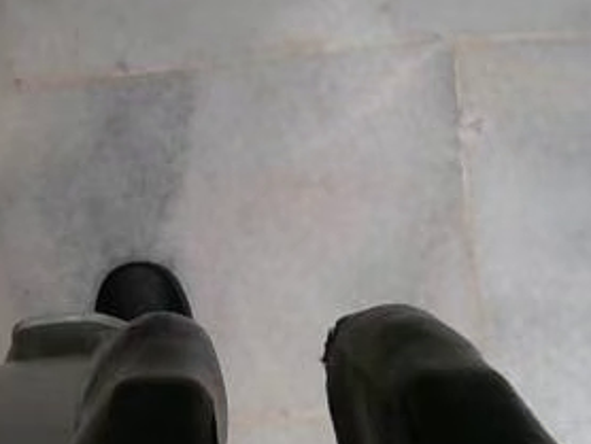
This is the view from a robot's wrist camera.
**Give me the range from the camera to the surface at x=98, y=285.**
I'd say 625 mm.

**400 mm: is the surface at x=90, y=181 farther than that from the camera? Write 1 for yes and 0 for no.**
1

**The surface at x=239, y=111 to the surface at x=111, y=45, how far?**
About 105 mm.

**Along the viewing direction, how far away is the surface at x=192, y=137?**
It's about 630 mm away.

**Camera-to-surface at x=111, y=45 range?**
The surface at x=111, y=45 sits about 625 mm away.

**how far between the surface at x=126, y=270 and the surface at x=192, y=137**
109 mm

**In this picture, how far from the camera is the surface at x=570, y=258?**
Looks like 657 mm.

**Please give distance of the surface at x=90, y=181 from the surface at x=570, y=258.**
Around 351 mm.

